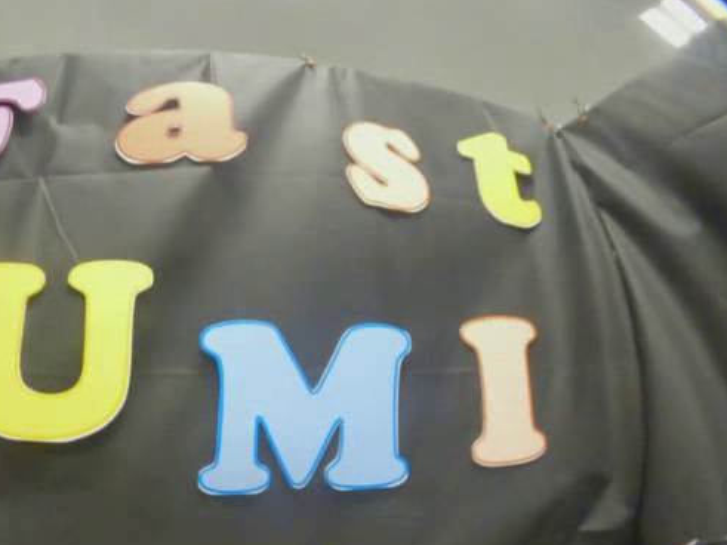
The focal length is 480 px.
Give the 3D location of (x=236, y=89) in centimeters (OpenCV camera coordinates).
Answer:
(-23.5, -46.9, 96.4)

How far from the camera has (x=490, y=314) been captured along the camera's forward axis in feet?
3.160

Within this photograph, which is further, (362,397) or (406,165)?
(406,165)

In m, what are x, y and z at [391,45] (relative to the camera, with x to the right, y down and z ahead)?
(0.238, -1.143, 1.909)

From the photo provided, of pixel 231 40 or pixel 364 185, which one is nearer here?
pixel 364 185

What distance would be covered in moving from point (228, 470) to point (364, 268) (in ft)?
1.546

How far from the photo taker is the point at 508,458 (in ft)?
2.832

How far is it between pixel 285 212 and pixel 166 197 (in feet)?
0.717

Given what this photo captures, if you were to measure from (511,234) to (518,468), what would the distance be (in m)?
0.561

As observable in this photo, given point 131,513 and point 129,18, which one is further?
point 129,18

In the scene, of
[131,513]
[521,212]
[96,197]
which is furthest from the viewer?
[521,212]

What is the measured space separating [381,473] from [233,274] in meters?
0.466

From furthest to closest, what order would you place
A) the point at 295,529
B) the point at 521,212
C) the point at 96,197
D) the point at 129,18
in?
the point at 129,18
the point at 521,212
the point at 96,197
the point at 295,529

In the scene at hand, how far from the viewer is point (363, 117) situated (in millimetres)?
1050

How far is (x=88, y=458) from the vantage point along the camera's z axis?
585 millimetres

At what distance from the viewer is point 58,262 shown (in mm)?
688

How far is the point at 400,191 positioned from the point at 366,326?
0.345 meters

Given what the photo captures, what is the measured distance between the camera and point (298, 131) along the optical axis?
961 mm

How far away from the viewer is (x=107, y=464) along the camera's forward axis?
595 millimetres

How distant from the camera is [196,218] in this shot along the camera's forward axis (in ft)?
2.643

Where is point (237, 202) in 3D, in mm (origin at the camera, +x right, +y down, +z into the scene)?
(-221, -150, 845)

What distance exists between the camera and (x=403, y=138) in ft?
3.484

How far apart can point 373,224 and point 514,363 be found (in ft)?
1.364
